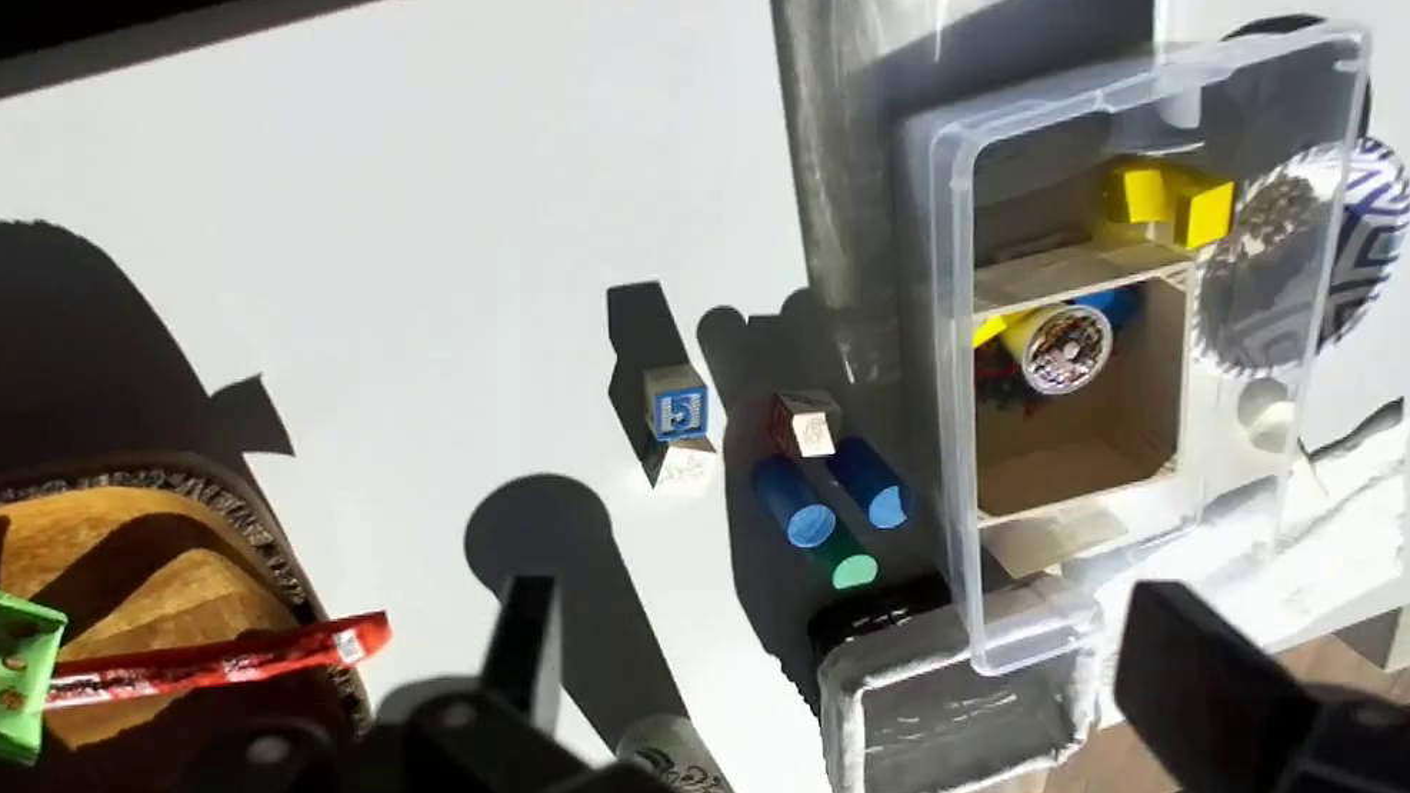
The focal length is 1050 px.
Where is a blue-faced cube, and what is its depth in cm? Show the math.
Location: (675, 386)
Opposite edges: (670, 368), (683, 439)
Size in pixels = √((683 - 670)² + (439 - 368)²) = 72 px
Actual size ≈ 3.9 cm
Distance = focal length · actual size / size in pixels = 1050 · 3.9 / 72 = 56.9 cm
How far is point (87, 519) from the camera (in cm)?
52.5
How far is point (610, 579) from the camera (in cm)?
65.3
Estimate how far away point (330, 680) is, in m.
0.57
